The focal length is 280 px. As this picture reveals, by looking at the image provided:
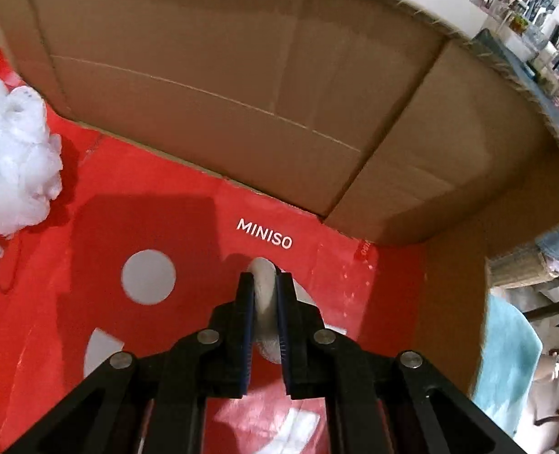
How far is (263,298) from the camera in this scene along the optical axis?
0.107 metres

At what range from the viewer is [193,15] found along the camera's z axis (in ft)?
0.268

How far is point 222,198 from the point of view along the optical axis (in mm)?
174

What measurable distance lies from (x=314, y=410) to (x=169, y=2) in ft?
0.701

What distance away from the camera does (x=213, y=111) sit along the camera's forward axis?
0.128 meters

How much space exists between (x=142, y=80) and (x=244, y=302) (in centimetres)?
12.2

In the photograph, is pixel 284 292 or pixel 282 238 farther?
pixel 282 238

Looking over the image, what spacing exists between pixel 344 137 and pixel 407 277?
99mm

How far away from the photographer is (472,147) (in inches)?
3.63

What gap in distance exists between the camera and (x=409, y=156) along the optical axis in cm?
11.1

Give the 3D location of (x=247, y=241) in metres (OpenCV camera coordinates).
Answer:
(-0.019, 0.008, 0.168)

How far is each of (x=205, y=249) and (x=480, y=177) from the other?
0.150m

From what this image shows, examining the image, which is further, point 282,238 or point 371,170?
point 282,238

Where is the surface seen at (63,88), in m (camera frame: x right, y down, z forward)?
(-0.155, -0.098, 0.139)

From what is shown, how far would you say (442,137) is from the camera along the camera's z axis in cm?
9.6

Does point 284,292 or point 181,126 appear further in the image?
point 181,126

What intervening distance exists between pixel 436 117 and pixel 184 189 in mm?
147

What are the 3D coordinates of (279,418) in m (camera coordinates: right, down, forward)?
(0.002, 0.109, 0.132)

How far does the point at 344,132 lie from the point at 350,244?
0.282ft

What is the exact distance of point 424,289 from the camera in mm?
148

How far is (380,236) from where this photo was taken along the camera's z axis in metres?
0.172
